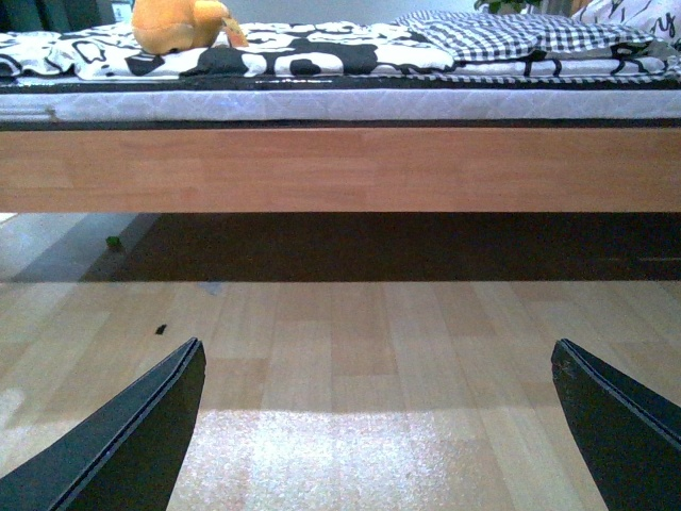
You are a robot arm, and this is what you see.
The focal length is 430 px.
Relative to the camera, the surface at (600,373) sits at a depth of 86 millimetres.
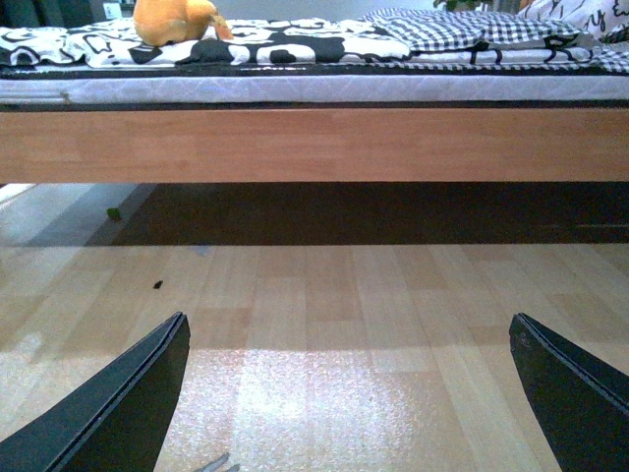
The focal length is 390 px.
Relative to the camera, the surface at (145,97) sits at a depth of 849 millimetres.
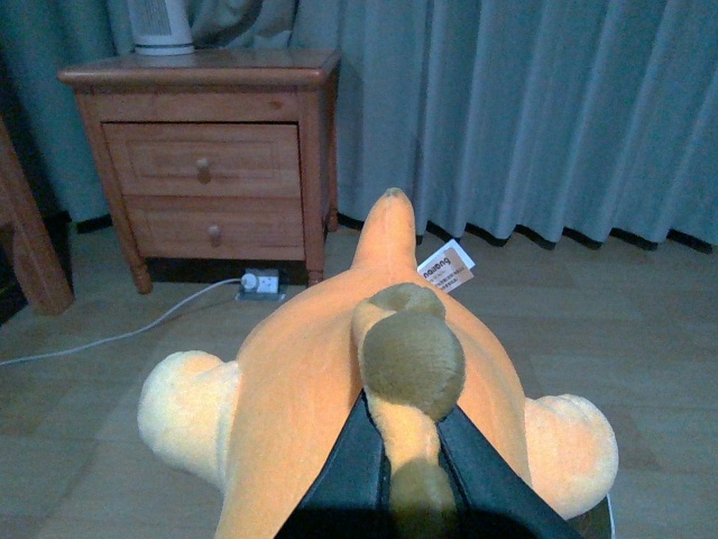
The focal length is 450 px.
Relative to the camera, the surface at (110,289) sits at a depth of 1084 millimetres.
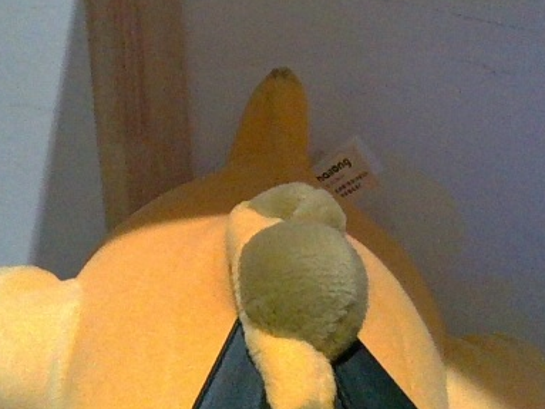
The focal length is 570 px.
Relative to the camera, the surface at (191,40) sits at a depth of 346 millimetres.
